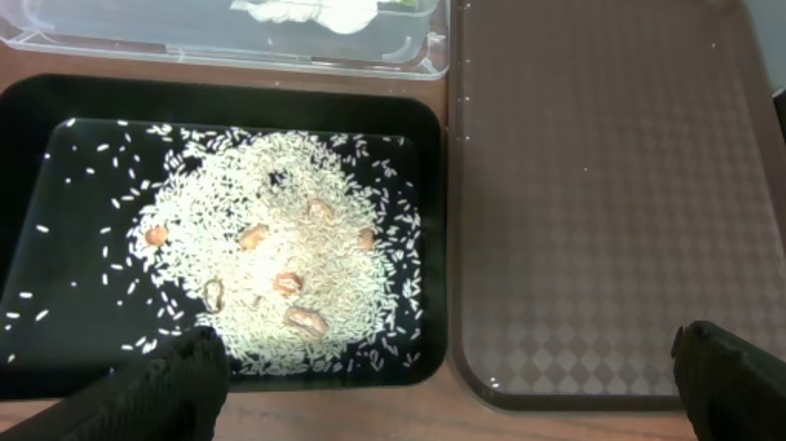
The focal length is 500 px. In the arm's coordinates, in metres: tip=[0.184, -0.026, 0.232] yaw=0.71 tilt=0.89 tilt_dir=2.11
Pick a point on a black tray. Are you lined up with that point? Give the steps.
Black tray: at (6, 262)
Where the gripper would land if lowered straight down: (365, 380)
Gap right in the image ≈ -0.215 m
Gap up in the image ≈ 0.061 m
Image right, in the arm's axes = (cos(yaw), sin(yaw)) = (cos(0.71), sin(0.71)) = (0.758, 0.652)
Image up, in the arm's axes = (-sin(yaw), cos(yaw)) = (-0.652, 0.758)
Move = gap right × image right + gap up × image up = -0.215 × (0.758, 0.652) + 0.061 × (-0.652, 0.758) = (-0.203, -0.094) m
New position = tip + move = (0.184, -0.026) + (-0.203, -0.094) = (-0.019, -0.120) m
Length of the move = √((-0.203)² + (-0.094)²) = 0.224 m
Lined up (within 0.02 m)? 0.224 ≥ 0.02, so no
